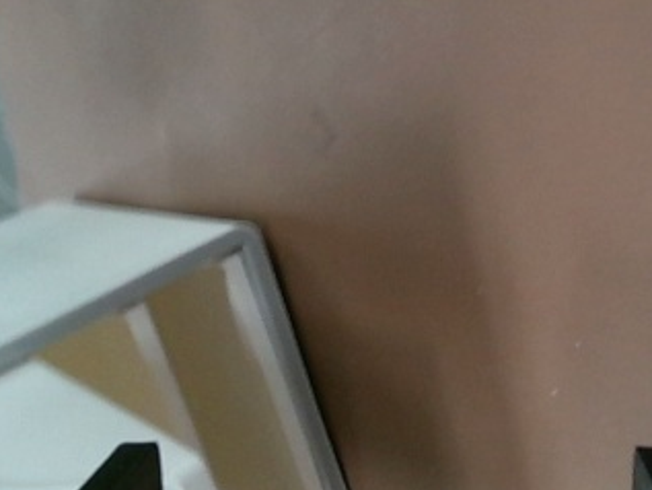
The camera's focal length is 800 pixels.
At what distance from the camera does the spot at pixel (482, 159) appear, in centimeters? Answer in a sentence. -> In camera coordinates, the spot at pixel (482, 159) has a depth of 34.7 cm.
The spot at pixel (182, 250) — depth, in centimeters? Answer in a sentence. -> From where the picture was taken, the spot at pixel (182, 250) is about 49.5 cm away.
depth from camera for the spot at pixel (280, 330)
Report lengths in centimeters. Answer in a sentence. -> From the viewpoint of this photo, the spot at pixel (280, 330) is 53.7 cm away.
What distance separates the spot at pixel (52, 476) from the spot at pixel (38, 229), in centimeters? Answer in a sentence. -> The estimated distance from the spot at pixel (38, 229) to the spot at pixel (52, 476) is 38.0 cm.
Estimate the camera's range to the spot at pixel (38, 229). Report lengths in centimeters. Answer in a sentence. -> The z-distance from the camera to the spot at pixel (38, 229) is 68.3 cm.
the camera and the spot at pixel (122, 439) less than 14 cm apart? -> no
